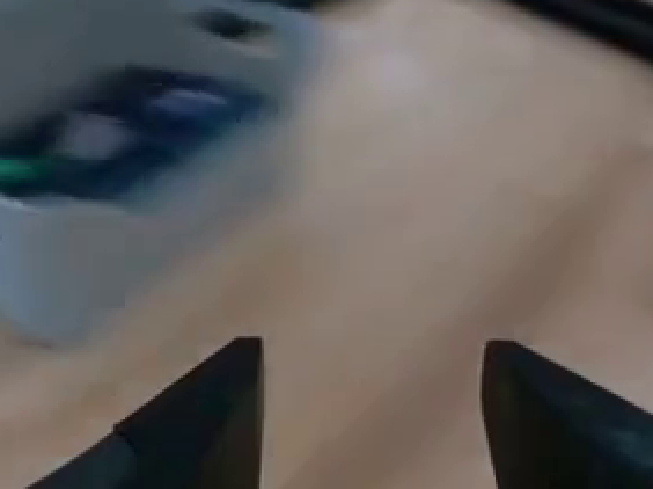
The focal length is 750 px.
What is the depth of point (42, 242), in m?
0.286
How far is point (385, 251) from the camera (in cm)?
38.9
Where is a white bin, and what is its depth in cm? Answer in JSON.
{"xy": [49, 258], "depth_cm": 29.3}
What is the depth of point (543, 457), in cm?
8.5
